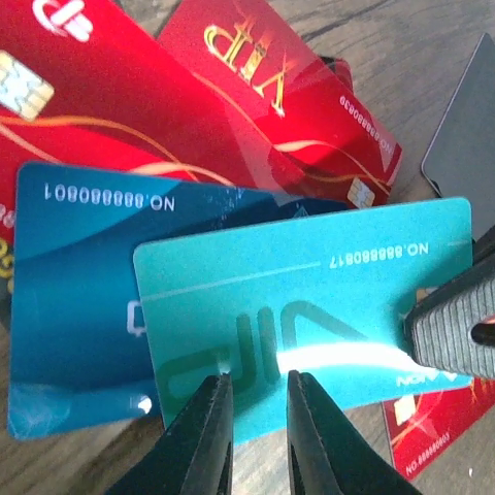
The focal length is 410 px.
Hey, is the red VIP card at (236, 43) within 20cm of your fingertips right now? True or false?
True.
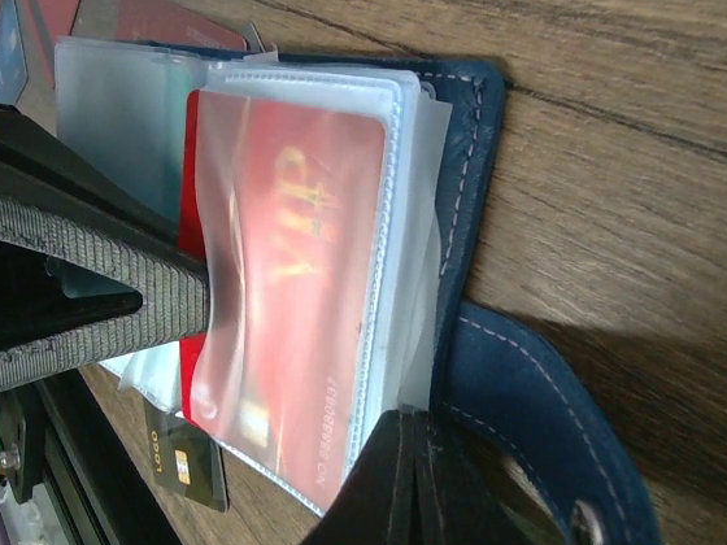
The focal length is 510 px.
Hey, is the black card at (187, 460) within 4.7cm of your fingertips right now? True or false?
False.
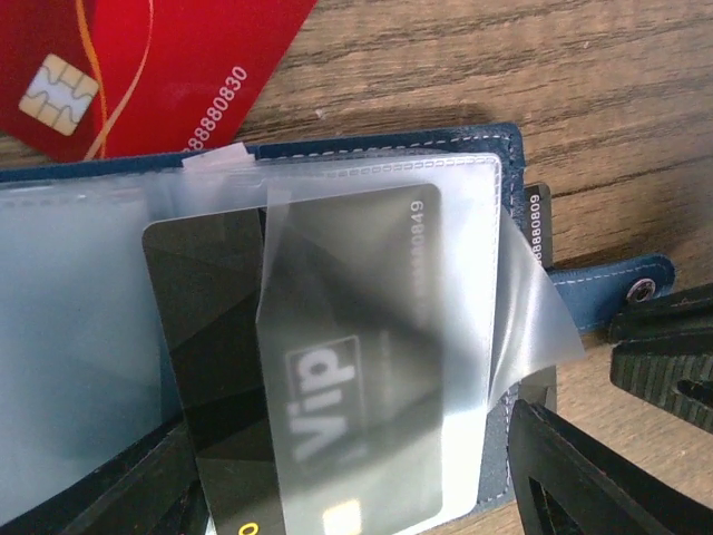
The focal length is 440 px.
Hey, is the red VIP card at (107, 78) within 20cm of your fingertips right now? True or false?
True.
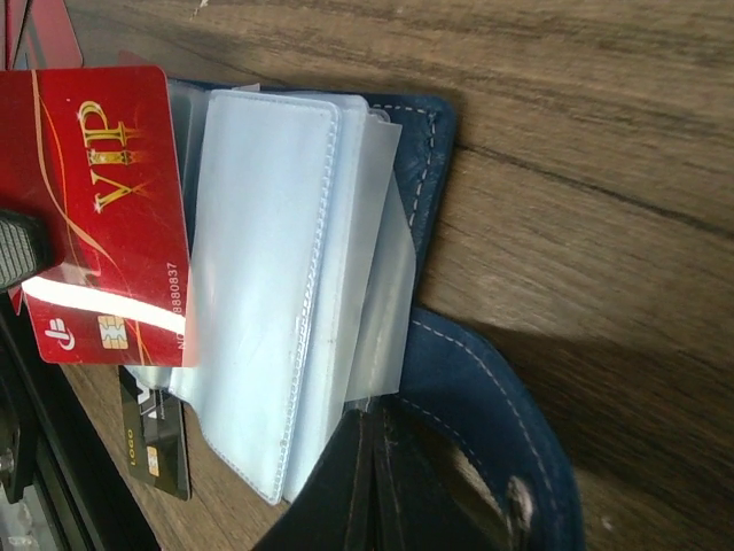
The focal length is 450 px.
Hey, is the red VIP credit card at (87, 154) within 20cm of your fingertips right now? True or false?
True.
